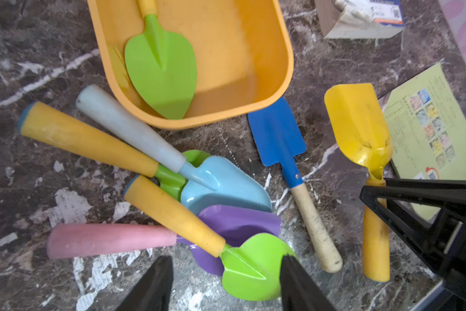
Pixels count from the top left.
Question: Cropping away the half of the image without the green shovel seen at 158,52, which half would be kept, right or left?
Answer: left

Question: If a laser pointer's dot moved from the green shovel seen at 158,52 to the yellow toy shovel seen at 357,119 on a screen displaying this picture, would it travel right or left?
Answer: right

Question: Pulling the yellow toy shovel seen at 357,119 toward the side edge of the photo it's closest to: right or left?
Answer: right

